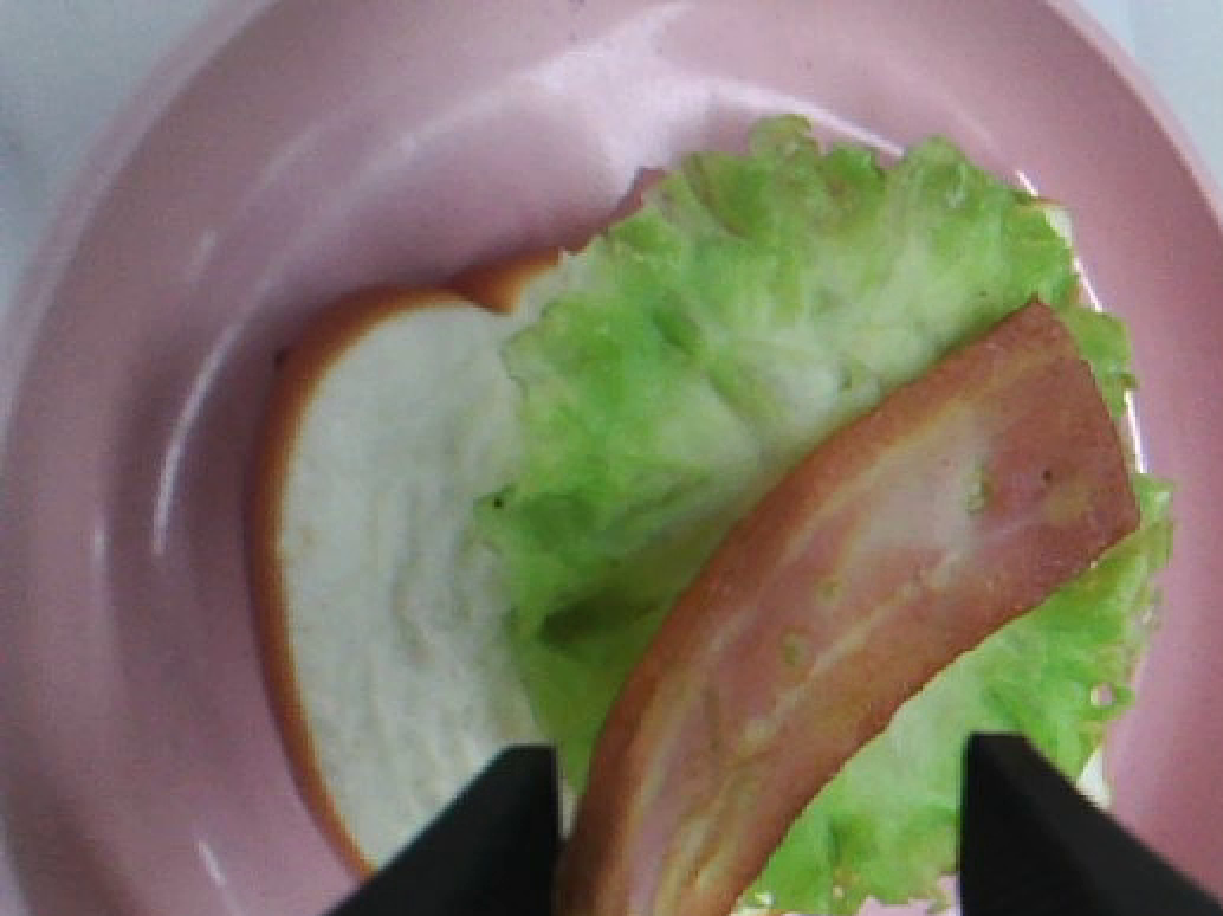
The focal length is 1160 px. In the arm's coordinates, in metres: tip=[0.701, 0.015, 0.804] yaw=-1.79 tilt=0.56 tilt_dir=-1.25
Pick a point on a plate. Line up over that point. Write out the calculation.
Plate: pixel (327, 147)
Spot straight below the gripper: (700, 790)
Offset right in the image ≈ -0.030 m
Offset up in the image ≈ 0.076 m
Image right, in the arm's axes = (cos(yaw), sin(yaw)) = (cos(-1.79), sin(-1.79)) = (-0.217, -0.976)
Image up, in the arm's axes = (-sin(yaw), cos(yaw)) = (0.976, -0.217)
Move = offset right · image right + offset up · image up = -0.030 · (-0.217, -0.976) + 0.076 · (0.976, -0.217) = (0.081, 0.013) m
Target = tip + move = (0.701, 0.015) + (0.081, 0.013) = (0.782, 0.028) m
Distance to move = √(0.081² + 0.013²) = 0.082 m
Already lined up (within 0.02 m)? 0.082 ≥ 0.02, so no
